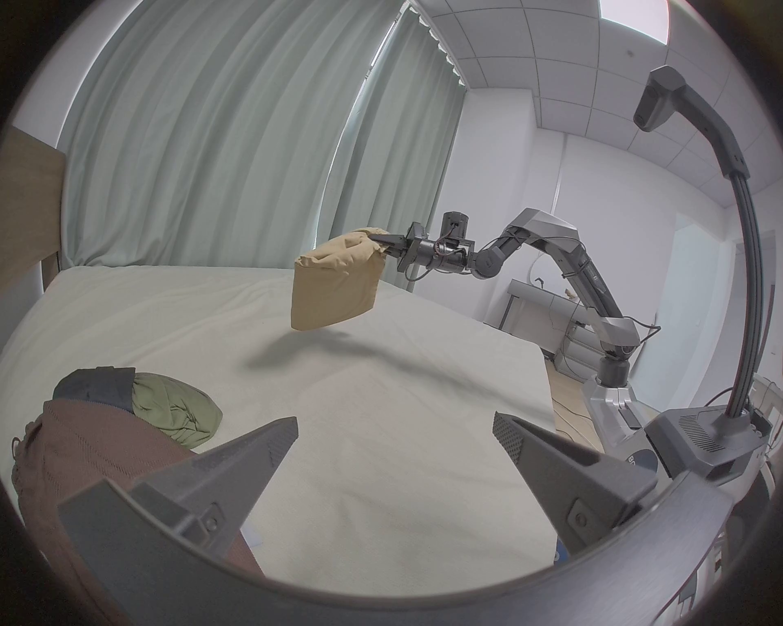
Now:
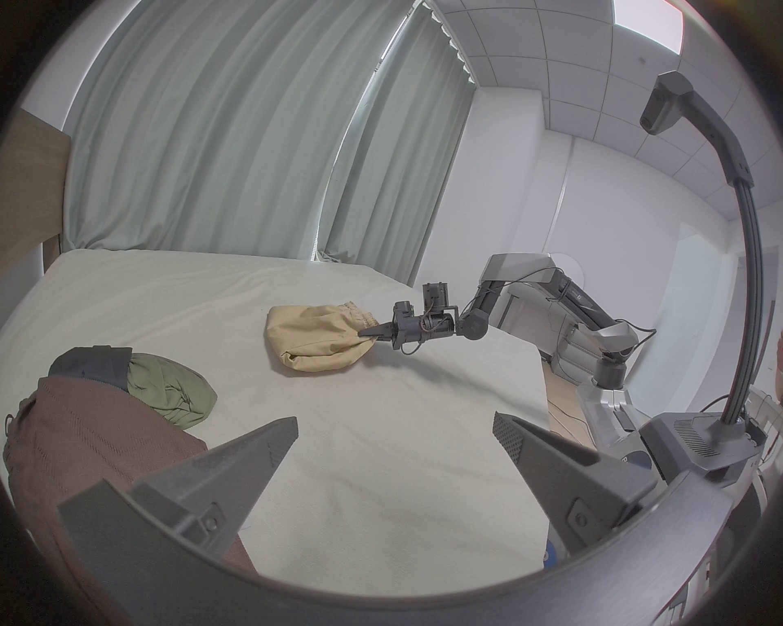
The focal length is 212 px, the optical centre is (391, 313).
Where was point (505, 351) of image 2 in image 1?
[508, 353]
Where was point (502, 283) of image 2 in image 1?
moved
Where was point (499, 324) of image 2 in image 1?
[500, 325]
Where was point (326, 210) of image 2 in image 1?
[323, 219]
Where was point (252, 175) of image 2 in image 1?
[248, 187]
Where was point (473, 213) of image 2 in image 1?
[470, 215]
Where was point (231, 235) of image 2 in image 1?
[229, 248]
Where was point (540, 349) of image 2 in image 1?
[543, 348]
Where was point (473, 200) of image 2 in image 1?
[469, 202]
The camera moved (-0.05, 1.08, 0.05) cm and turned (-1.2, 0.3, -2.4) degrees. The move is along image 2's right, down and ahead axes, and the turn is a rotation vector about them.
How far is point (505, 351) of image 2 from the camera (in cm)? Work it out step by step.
In image 1: (508, 353)
Lens distortion: too large to triangulate
Estimated depth ≈ 83.2 cm
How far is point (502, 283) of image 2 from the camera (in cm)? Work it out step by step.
In image 1: it moved, so can't triangulate
Estimated depth ≈ 41.4 cm
